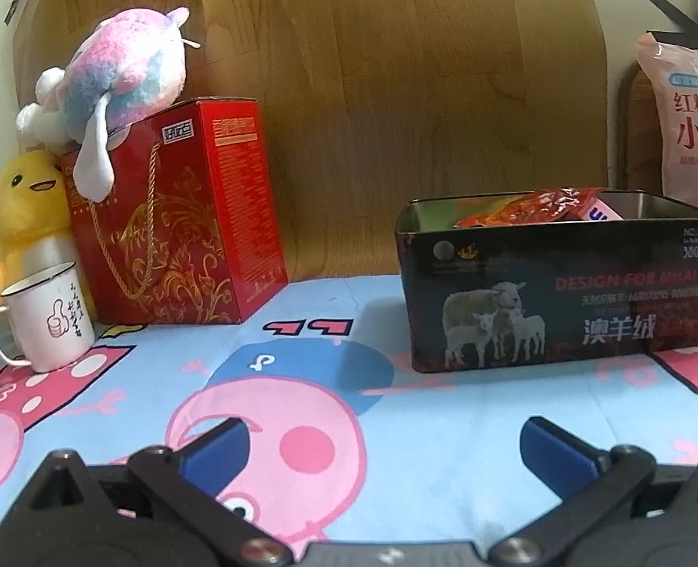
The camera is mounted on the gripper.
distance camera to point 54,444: 23 cm
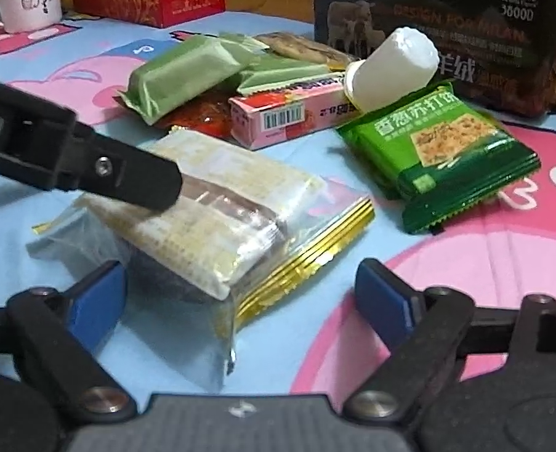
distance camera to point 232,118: 24 cm
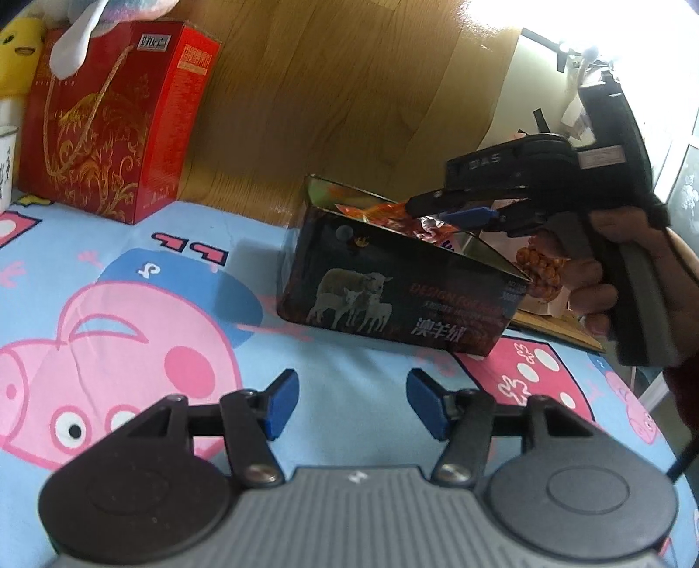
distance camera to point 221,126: 33 cm
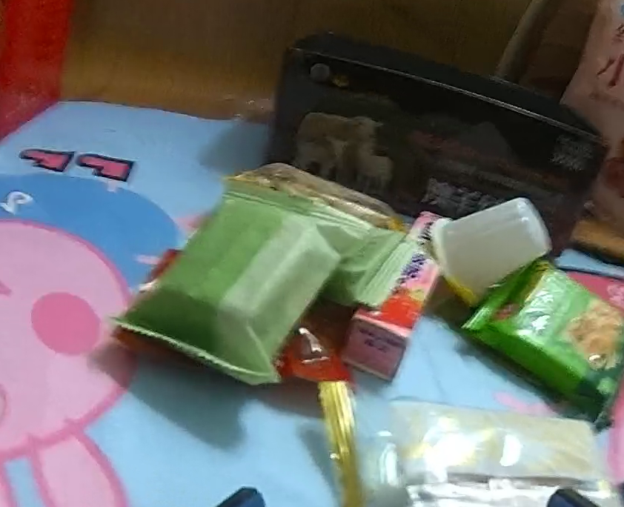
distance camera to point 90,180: 29 cm
